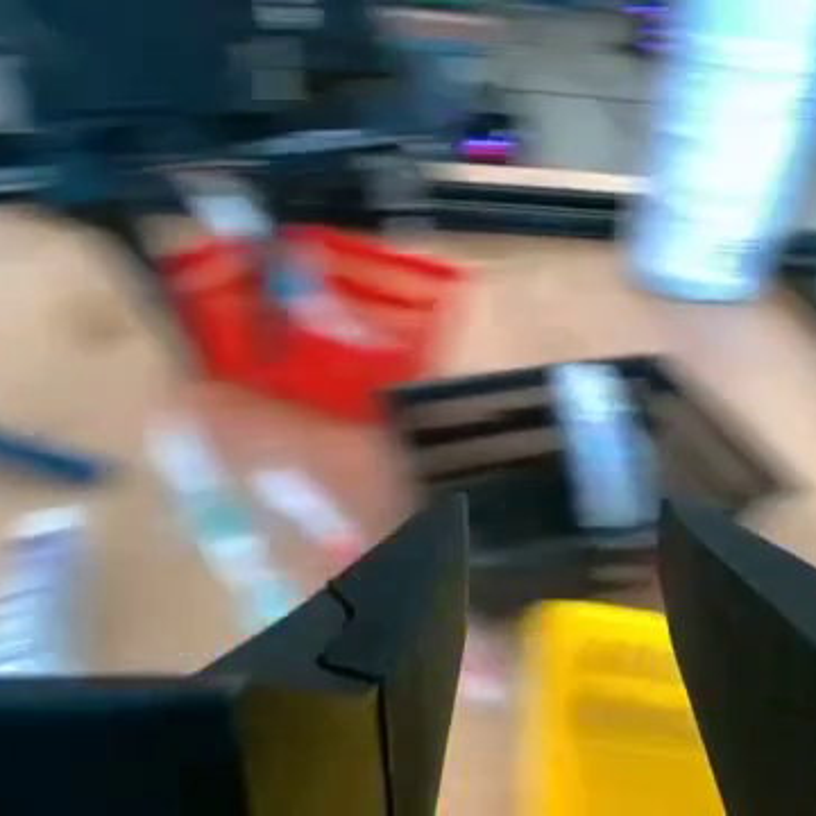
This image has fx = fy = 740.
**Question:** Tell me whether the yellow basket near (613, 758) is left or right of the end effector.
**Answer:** Right.

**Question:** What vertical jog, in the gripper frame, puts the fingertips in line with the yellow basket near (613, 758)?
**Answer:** Down 14.8 centimeters.

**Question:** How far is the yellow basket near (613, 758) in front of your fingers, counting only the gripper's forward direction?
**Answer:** 9.8 centimeters.

